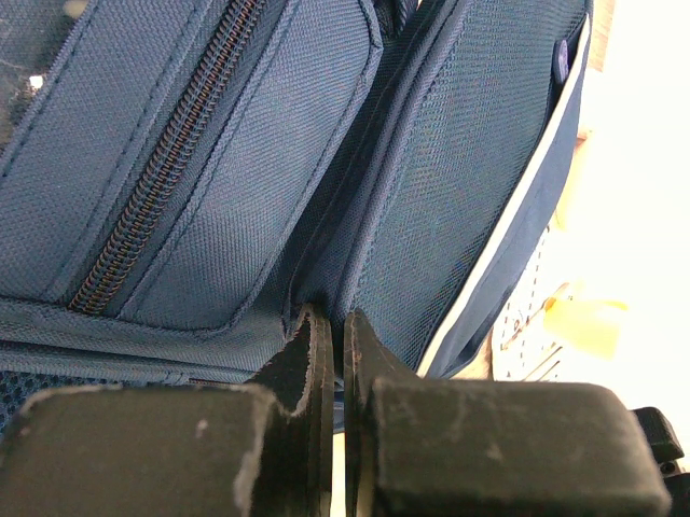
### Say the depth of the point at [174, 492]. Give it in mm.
Roughly 29 millimetres.

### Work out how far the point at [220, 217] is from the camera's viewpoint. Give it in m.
0.137 metres.

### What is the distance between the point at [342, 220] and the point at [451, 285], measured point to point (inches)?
That's roughly 2.8 inches.

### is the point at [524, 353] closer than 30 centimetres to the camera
no

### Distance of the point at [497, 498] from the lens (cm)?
Somewhere near 2.9 centimetres.

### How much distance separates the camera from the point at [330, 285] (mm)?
Around 140 millimetres.

